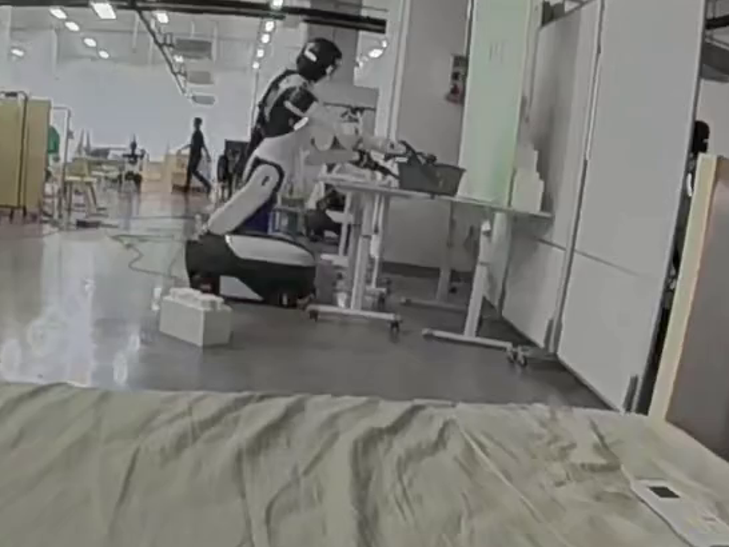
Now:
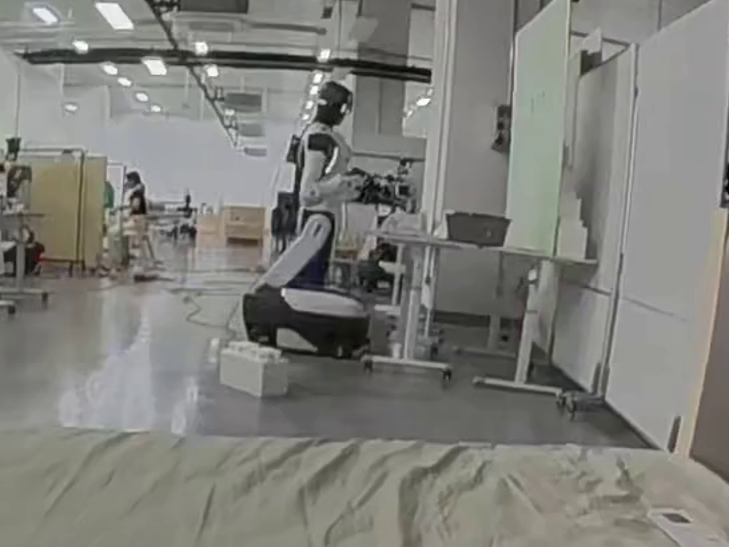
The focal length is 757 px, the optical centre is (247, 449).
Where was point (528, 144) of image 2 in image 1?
[484, 95]
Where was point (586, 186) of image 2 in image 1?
[544, 138]
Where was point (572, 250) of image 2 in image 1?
[527, 202]
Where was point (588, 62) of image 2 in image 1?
[549, 13]
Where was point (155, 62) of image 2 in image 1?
[104, 5]
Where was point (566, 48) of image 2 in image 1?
[528, 0]
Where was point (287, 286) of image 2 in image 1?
[232, 233]
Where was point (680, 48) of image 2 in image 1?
[645, 5]
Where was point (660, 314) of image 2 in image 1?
[618, 271]
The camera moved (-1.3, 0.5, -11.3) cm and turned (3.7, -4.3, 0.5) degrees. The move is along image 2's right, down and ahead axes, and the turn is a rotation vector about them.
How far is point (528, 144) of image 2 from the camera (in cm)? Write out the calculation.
Match in image 1: (484, 95)
Lens distortion: too large to triangulate
Depth: about 392.0 cm
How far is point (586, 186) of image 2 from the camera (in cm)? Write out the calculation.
Match in image 1: (544, 138)
Lens distortion: too large to triangulate
Depth: about 364.1 cm
